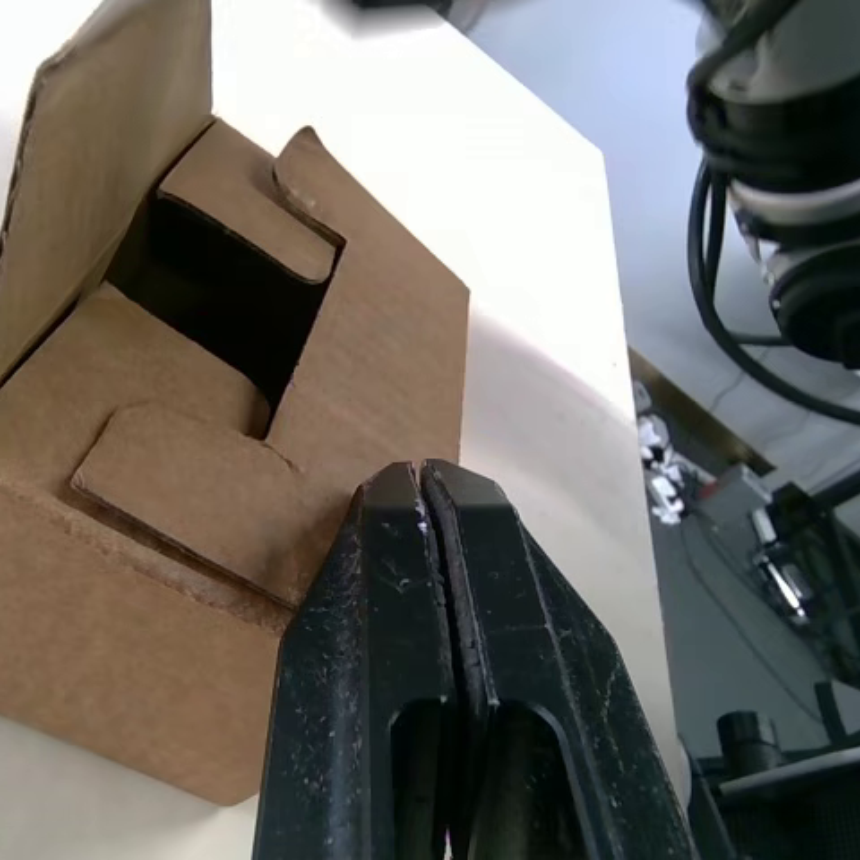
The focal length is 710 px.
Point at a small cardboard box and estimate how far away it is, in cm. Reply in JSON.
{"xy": [110, 509], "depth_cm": 8.3}
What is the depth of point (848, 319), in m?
0.232
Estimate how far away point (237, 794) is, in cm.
12.1
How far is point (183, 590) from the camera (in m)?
0.084
